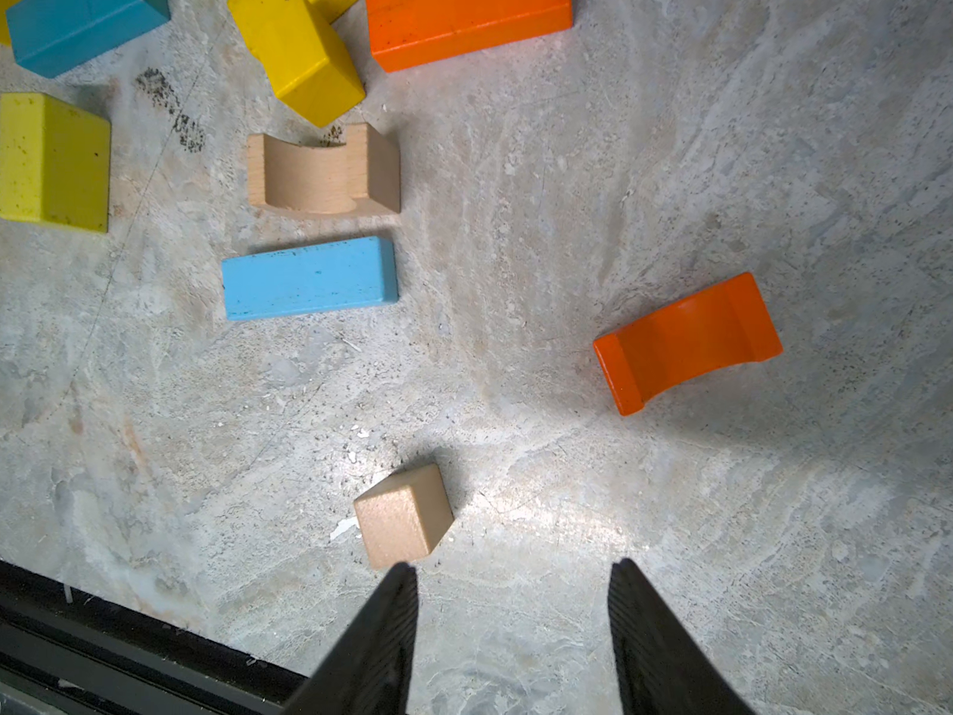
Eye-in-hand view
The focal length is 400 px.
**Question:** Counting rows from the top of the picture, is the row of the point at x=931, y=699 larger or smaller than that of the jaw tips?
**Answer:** Larger

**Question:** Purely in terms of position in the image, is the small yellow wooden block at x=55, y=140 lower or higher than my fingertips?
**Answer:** Higher

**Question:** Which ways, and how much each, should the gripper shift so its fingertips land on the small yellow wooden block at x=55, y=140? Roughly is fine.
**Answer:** Left by 0.23 meters, up by 0.09 meters, forward by 0.16 meters

